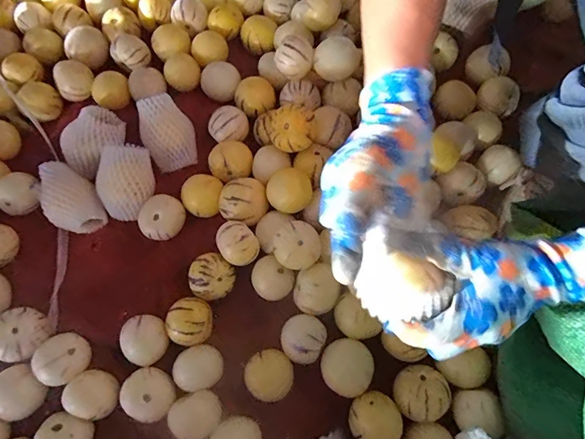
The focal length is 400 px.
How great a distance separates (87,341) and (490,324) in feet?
1.415

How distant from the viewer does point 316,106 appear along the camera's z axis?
1.775ft

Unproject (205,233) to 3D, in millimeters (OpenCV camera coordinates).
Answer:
(-115, 19, 525)

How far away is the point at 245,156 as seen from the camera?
1.695 feet

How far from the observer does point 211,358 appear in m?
0.456

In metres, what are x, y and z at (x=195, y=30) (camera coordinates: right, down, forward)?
(-0.149, -0.288, 0.603)

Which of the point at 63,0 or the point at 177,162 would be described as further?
the point at 63,0

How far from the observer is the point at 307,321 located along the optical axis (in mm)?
449

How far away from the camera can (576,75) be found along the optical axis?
270mm

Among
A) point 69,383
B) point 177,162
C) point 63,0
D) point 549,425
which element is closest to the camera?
point 549,425

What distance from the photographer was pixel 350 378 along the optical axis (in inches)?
16.90

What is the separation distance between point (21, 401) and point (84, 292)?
132 mm

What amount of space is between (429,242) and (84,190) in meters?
0.429

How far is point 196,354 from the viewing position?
457 mm

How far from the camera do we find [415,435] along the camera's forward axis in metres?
0.418

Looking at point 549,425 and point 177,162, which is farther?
point 177,162

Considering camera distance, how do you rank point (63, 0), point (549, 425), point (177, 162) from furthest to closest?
point (63, 0), point (177, 162), point (549, 425)

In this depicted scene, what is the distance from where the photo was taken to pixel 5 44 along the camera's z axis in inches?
23.85

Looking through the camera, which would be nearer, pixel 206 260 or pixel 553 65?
pixel 206 260

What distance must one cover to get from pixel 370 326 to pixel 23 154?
0.528 meters

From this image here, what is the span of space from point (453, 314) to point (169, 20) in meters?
0.577

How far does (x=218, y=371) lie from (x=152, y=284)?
145 mm

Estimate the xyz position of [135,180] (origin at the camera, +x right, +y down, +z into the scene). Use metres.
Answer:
(-0.197, -0.050, 0.497)
